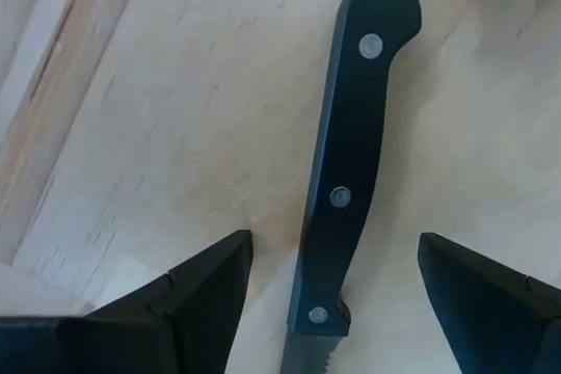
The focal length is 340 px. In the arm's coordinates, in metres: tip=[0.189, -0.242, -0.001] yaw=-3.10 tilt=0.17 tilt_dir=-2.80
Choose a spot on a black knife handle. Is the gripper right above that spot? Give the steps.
Black knife handle: pixel (377, 25)
Going straight down, the gripper lands at: (333, 248)
Gap right in the image ≈ 0.007 m
Gap up in the image ≈ 0.065 m
Image right, in the arm's axes = (cos(yaw), sin(yaw)) = (cos(-3.10), sin(-3.10)) = (-0.999, -0.042)
Image up, in the arm's axes = (-sin(yaw), cos(yaw)) = (0.042, -0.999)
Move = gap right × image right + gap up × image up = 0.007 × (-0.999, -0.042) + 0.065 × (0.042, -0.999) = (-0.004, -0.065) m
New position = tip + move = (0.189, -0.242) + (-0.004, -0.065) = (0.185, -0.307) m
Length of the move = √((-0.004)² + (-0.065)²) = 0.065 m
Lined up (within 0.02 m)? 0.065 ≥ 0.02, so no
